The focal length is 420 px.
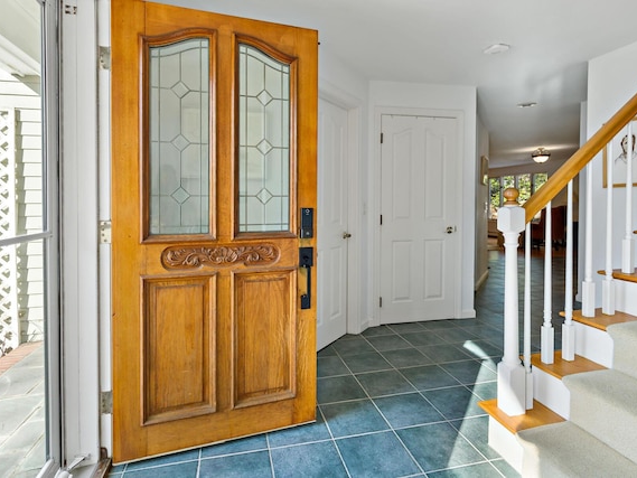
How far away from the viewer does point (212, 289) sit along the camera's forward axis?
2.02 meters

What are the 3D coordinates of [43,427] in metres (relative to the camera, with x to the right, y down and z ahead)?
(-1.17, 0.80, 1.81)

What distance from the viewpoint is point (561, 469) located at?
153 centimetres

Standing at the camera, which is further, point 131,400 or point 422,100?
point 422,100

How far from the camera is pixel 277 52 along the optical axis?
2.08 metres

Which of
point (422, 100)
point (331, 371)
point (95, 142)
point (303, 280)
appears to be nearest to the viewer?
point (95, 142)

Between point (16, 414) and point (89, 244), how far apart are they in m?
0.80

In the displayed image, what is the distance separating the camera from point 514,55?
11.4 feet

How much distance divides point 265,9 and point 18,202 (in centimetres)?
190

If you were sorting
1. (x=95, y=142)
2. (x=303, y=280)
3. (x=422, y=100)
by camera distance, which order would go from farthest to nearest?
(x=422, y=100)
(x=303, y=280)
(x=95, y=142)

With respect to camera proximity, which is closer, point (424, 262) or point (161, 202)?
point (161, 202)

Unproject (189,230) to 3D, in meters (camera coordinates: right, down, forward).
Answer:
(-0.61, -0.04, 2.00)

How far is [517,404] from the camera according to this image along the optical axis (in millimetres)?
1881

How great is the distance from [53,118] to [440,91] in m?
3.58

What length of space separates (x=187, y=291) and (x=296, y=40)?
136 centimetres

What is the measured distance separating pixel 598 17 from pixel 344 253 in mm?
2552

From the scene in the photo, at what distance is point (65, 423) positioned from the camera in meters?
1.84

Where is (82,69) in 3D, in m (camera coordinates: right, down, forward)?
(-1.00, -0.71, 1.79)

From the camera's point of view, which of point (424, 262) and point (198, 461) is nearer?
point (198, 461)

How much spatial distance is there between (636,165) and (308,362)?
307 cm

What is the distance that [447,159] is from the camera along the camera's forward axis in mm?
4302

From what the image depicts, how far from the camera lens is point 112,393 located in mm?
1907

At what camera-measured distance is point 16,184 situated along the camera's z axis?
1545mm
